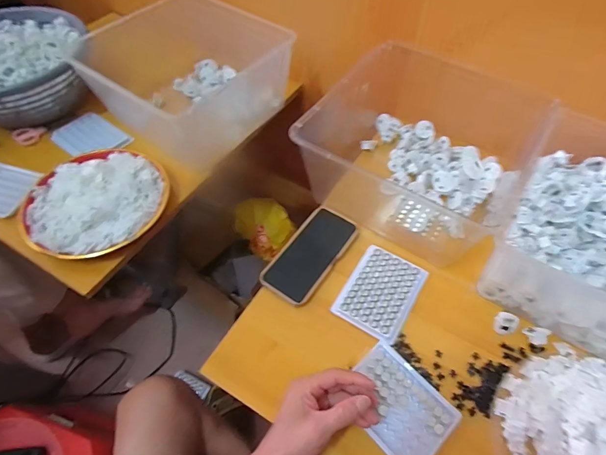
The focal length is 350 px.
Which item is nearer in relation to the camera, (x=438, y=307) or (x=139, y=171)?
(x=438, y=307)

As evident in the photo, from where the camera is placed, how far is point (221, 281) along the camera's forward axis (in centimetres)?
99.7

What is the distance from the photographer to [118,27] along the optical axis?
2.129 ft

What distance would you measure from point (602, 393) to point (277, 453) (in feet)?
1.206

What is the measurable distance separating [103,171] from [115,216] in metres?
0.085

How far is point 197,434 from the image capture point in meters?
0.558

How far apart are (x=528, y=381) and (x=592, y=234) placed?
0.247 m

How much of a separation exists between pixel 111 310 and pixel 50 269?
0.385 m

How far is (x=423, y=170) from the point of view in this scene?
0.606m

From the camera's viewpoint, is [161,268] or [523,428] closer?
[523,428]

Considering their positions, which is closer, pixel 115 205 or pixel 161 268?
pixel 115 205

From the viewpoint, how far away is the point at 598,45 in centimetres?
46.8

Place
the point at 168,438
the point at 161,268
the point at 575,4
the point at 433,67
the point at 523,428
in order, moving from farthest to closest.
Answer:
1. the point at 161,268
2. the point at 433,67
3. the point at 168,438
4. the point at 575,4
5. the point at 523,428

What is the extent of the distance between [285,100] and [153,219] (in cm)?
35.9

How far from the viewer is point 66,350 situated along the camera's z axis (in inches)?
33.02

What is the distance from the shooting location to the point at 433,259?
0.521m

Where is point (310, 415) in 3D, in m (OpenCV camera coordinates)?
(0.008, 0.194, 0.357)

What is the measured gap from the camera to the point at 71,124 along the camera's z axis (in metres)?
0.669

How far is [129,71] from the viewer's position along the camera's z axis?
72.7 cm

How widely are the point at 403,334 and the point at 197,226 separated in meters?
0.651

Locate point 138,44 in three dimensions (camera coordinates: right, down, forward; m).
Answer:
(-0.305, -0.341, 0.701)

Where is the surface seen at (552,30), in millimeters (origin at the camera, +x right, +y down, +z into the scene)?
(348, -272, 486)

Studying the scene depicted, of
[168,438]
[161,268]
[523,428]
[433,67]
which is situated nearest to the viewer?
[523,428]
